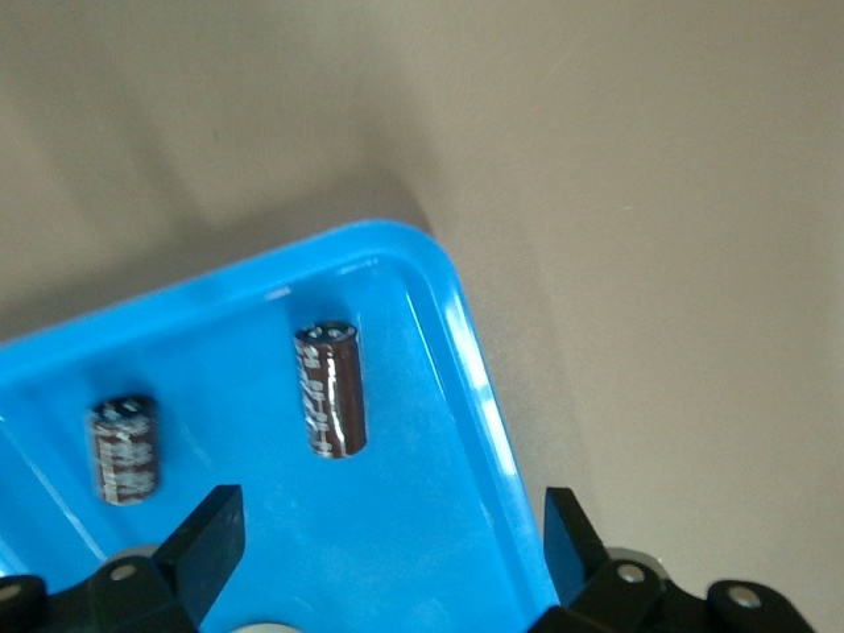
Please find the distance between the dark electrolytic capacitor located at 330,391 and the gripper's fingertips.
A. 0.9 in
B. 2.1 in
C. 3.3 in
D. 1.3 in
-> C
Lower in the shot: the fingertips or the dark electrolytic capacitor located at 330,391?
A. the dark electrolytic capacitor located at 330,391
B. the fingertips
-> B
